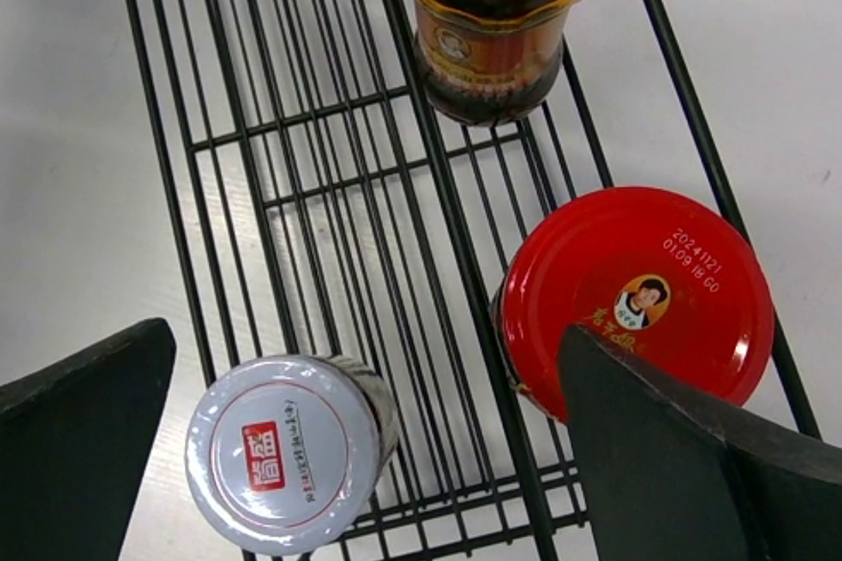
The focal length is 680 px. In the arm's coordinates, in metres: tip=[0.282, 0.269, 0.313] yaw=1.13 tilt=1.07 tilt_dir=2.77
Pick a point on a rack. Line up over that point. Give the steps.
Rack: pixel (355, 223)
Going straight down, the gripper lands at: (443, 365)
Error right in the picture: about -0.057 m
Error up in the picture: about 0.095 m
Picture right, in the arm's axes = (cos(yaw), sin(yaw)) = (cos(1.13), sin(1.13)) = (0.427, 0.904)
Picture up, in the arm's axes = (-sin(yaw), cos(yaw)) = (-0.904, 0.427)
Move = error right * picture right + error up * picture up = -0.057 * (0.427, 0.904) + 0.095 * (-0.904, 0.427) = (-0.110, -0.011) m
Goal = tip + move = (0.282, 0.269) + (-0.110, -0.011) = (0.172, 0.258) m
Distance to move = sqrt((-0.110)^2 + (-0.011)^2) = 0.111 m
Lined up to begin with (within 0.02 m)? 0.111 >= 0.02, so no
